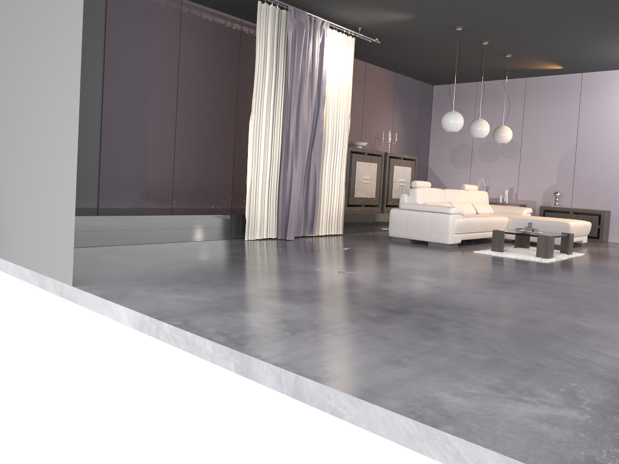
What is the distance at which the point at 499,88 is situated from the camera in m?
10.7

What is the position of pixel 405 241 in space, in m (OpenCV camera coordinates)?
(1.30, 0.49, 7.26)

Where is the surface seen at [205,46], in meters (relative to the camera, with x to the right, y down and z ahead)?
(-1.40, -2.13, 7.18)

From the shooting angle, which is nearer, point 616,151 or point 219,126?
point 219,126

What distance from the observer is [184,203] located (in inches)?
280

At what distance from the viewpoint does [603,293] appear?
4246 mm

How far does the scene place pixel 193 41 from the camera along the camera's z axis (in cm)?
704

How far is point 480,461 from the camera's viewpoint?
1.58 metres

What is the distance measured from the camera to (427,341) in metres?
2.63

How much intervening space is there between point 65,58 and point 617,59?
8415 mm

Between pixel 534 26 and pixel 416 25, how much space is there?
1.55m

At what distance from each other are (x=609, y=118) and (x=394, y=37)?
169 inches

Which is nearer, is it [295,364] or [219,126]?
[295,364]

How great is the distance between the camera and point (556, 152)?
996 cm

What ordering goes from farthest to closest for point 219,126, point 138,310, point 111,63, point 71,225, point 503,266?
point 219,126, point 111,63, point 503,266, point 71,225, point 138,310

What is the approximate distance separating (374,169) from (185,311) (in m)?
6.99

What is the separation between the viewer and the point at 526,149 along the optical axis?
10329mm

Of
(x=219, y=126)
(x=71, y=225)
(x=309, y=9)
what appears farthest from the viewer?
(x=219, y=126)

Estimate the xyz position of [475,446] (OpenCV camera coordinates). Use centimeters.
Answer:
(49, 72, 159)

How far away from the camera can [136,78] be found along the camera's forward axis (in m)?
6.48

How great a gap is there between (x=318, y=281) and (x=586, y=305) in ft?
6.22

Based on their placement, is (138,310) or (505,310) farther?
(505,310)

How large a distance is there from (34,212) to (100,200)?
249cm
